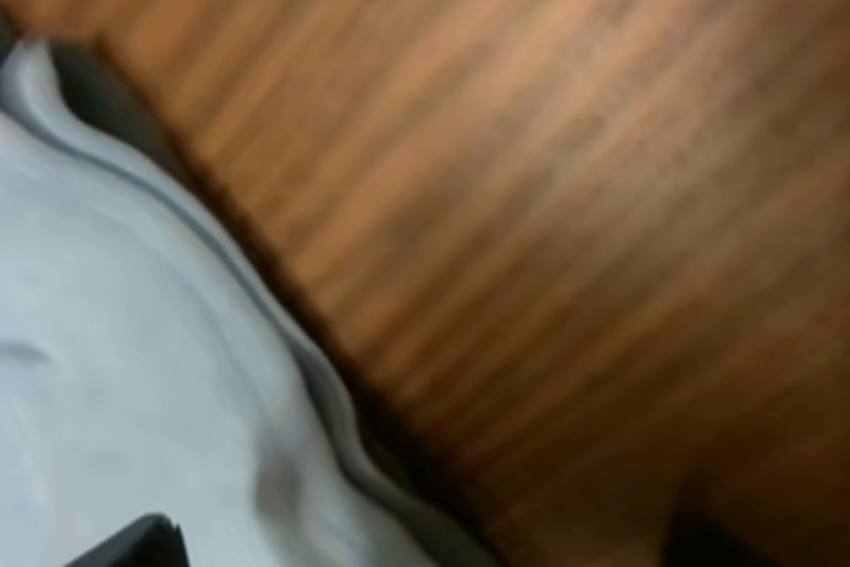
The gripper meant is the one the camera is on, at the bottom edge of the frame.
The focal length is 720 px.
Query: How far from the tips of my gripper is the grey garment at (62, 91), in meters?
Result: 0.086
